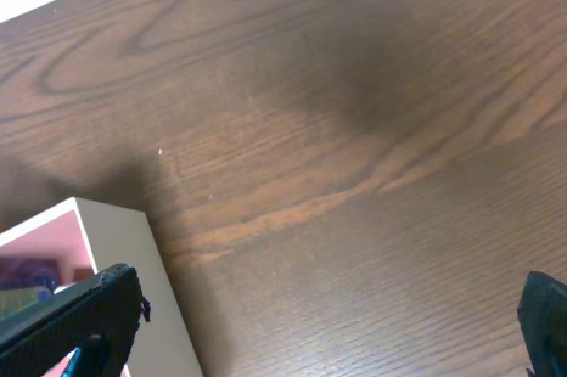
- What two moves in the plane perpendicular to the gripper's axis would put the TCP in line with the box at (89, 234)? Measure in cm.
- 16.9cm to the left / 9.4cm down.
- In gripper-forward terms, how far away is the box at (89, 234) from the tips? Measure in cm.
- ~15.8cm.
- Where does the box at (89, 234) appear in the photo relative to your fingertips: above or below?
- Above.
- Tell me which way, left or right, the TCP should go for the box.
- Left.
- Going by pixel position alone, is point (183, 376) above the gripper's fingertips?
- No.
